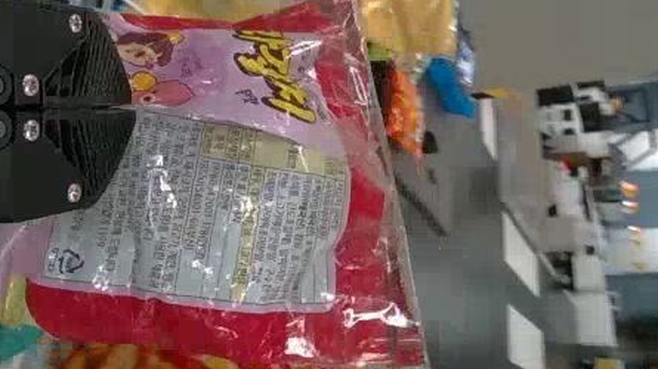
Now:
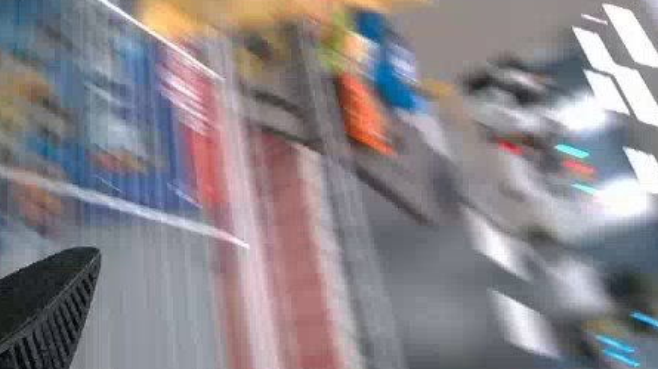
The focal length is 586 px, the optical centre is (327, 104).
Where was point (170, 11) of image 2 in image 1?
[176, 0]
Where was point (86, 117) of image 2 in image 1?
hidden
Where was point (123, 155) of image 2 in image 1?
hidden
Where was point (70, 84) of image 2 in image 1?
hidden
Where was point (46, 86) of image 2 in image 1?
hidden
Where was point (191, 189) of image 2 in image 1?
hidden
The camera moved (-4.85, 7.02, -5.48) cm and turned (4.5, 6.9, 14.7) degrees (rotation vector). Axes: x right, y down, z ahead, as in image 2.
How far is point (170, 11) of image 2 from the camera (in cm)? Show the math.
Match in image 1: (176, 0)
Lens distortion: small
Without the rotation = (176, 0) rotated by (-4.5, -6.9, -14.7) degrees = (84, 95)
Disparity in x = 84 - 170 = -86 px
Pixels from centre = 84 - 327 = -243 px
Depth = (focal length * move right - pixels from centre * move ahead) / disparity = (586 * (-4.85) - (-243) * (-5.48)) / (-86) = (-2842.1 - 1331.64) / (-86) = -4173.74 / (-86) = 48.5 cm
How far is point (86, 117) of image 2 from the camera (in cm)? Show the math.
Match in image 1: hidden, so can't triangulate
Depth by eye ~ 45.7 cm
